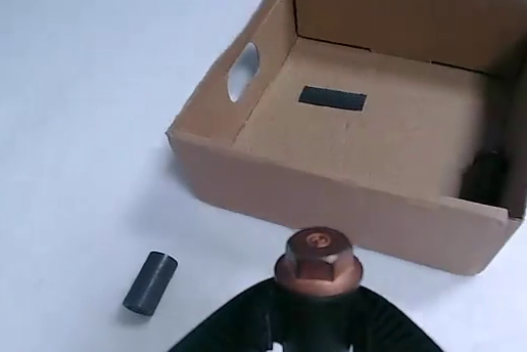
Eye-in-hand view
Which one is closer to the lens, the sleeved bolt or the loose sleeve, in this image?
sleeved bolt
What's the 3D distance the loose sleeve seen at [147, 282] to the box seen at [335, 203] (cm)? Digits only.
11.5
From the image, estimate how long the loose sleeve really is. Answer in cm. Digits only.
3.6
